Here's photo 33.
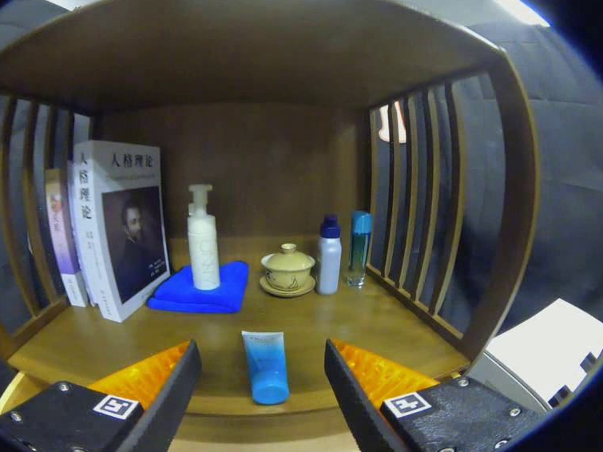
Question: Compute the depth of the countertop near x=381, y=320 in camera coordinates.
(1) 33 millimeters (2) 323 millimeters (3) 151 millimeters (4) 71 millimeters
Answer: 2

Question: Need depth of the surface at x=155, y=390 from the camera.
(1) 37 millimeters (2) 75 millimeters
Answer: 2

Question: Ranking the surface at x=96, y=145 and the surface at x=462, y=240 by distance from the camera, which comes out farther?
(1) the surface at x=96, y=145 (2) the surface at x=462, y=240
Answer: 2

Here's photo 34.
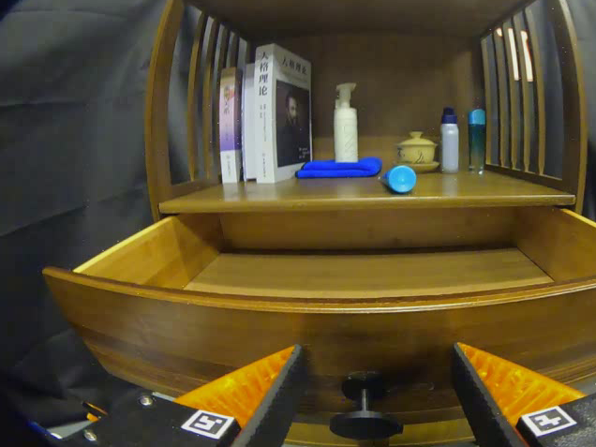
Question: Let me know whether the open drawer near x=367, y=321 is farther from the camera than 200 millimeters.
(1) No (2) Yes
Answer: 1

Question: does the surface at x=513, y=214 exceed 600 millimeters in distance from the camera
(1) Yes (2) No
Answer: 2

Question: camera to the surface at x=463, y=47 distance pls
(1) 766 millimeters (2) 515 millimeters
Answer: 2

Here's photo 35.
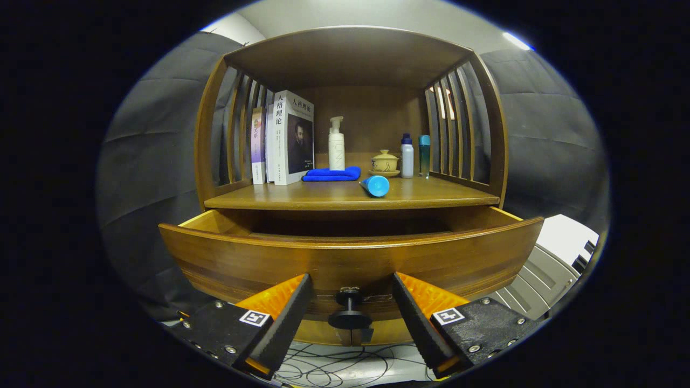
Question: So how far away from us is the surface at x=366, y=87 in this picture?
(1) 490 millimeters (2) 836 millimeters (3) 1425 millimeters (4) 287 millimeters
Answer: 1

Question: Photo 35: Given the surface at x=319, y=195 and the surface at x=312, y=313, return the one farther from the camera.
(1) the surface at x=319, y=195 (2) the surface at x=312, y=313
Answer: 1

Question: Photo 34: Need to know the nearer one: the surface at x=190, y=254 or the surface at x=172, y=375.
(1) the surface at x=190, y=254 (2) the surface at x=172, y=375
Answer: 2

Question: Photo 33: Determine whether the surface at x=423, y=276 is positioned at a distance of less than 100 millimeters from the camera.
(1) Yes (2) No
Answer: 2

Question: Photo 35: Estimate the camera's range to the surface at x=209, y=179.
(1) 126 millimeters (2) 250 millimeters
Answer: 2

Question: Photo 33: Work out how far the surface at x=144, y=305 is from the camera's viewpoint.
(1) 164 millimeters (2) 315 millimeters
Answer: 2

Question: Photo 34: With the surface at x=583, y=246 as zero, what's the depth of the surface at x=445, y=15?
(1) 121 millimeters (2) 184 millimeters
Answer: 2

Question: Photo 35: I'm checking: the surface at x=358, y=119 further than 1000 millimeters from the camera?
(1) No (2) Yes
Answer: 1

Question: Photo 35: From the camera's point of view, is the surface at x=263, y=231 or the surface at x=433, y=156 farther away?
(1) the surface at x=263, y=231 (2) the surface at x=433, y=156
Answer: 2

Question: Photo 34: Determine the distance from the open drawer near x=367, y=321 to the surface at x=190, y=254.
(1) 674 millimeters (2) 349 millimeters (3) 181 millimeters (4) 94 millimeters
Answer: 2

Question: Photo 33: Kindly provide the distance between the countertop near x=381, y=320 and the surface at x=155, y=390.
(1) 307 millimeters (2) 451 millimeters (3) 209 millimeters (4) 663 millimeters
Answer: 1

